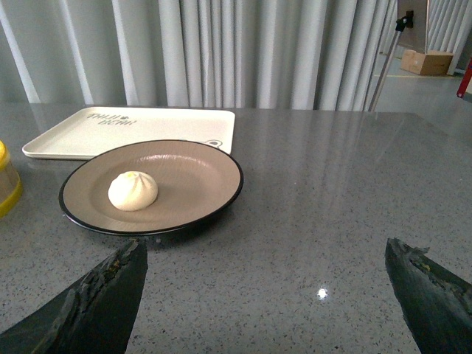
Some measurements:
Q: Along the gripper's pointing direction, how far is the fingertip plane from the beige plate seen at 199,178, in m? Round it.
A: 0.29 metres
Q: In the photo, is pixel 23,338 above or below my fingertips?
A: Below
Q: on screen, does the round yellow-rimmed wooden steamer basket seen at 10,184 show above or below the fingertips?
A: Above
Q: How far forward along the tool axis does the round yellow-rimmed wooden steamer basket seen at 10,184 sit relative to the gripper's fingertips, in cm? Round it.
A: 26 centimetres
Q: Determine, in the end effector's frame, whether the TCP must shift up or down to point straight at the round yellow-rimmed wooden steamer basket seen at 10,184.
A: Down
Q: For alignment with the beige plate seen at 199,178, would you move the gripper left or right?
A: Left
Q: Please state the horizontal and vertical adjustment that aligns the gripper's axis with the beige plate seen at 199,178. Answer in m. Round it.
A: Left 0.06 metres, down 0.14 metres
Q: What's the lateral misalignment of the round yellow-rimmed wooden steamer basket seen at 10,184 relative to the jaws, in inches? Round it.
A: Left 12 inches
